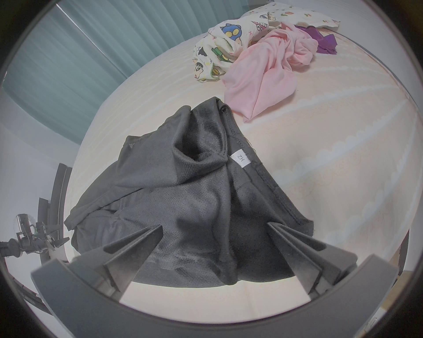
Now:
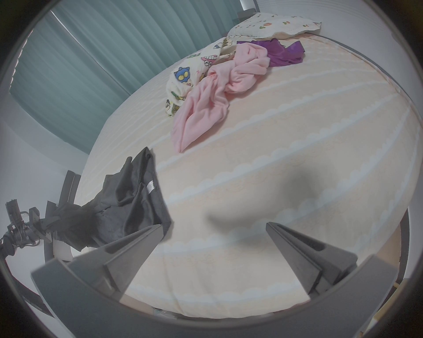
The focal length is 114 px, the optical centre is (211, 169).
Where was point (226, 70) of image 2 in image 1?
[294, 37]
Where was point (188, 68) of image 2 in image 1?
[238, 26]
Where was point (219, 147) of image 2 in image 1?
[304, 118]
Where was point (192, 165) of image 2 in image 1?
[274, 139]
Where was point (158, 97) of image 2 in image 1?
[173, 68]
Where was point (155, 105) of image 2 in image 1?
[170, 75]
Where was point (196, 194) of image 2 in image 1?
[294, 181]
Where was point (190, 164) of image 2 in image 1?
[268, 138]
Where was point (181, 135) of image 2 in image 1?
[255, 93]
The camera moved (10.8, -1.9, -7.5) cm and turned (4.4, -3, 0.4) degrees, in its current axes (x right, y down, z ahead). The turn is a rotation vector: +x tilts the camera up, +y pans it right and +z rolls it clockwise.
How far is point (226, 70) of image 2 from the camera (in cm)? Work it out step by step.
In image 1: (294, 37)
Lens distortion: too large to triangulate
Depth by eye ≈ 17.2 cm
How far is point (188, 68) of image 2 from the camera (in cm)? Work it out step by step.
In image 1: (238, 26)
Lens distortion: too large to triangulate
Depth by eye ≈ 20.5 cm
